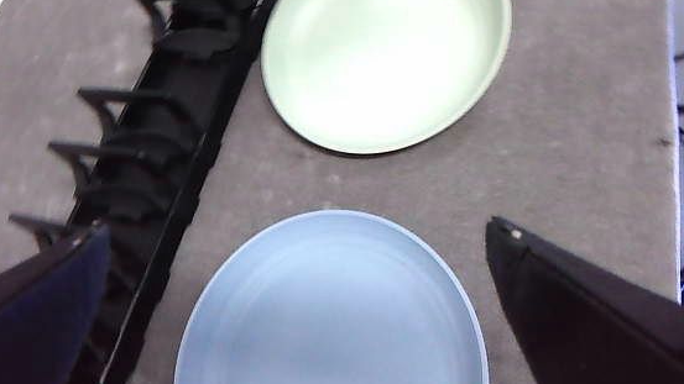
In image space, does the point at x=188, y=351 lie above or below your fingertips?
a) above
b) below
b
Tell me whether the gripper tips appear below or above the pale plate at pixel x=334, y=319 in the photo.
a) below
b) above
b
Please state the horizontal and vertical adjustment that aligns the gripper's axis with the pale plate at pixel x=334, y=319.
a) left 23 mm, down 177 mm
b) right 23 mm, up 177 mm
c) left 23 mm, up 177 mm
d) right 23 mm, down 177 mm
d
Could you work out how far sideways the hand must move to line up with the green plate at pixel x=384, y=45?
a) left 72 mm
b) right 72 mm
b
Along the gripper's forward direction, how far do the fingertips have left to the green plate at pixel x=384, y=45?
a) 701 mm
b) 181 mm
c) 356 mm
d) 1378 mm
c
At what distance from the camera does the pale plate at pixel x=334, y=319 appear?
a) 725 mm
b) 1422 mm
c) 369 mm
c
